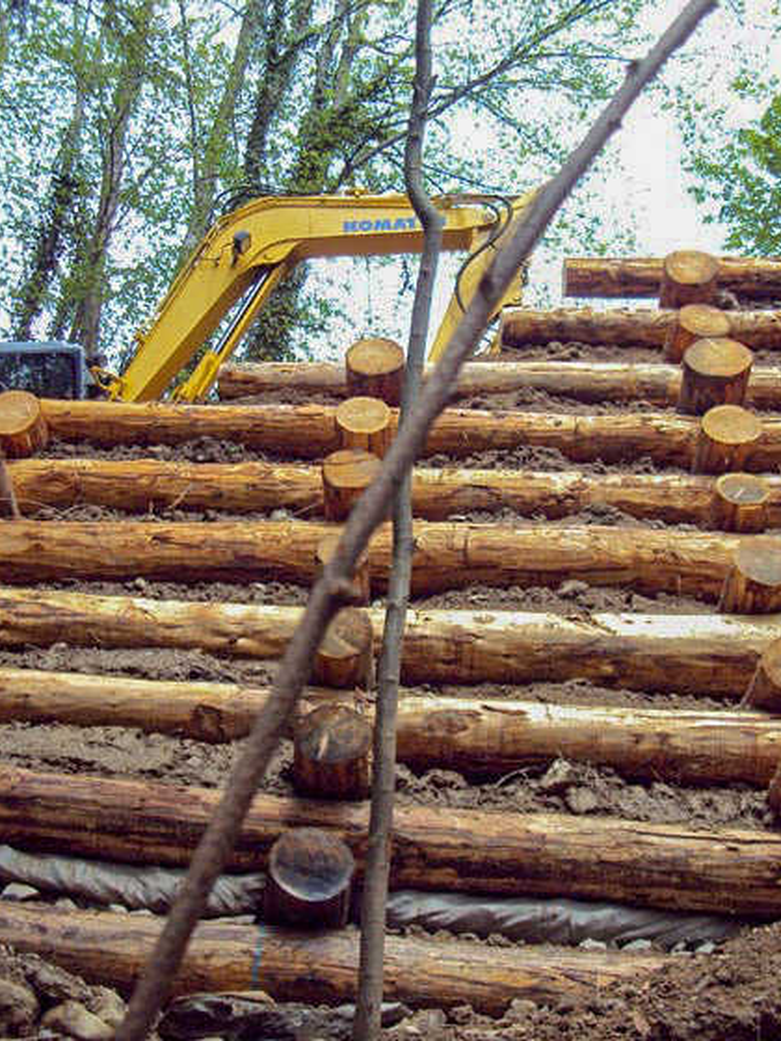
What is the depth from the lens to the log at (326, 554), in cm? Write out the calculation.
Opposite edges: (320, 538), (369, 599)
Real size across the view: about 33.5 cm
Size in the image = sqrt((369 - 320)^2 + (599 - 538)^2) = 78 px
Focal length: about 1140 px
Depth = focal length * real size / size in the image = 1140 * 33.5 / 78 = 489.6 cm
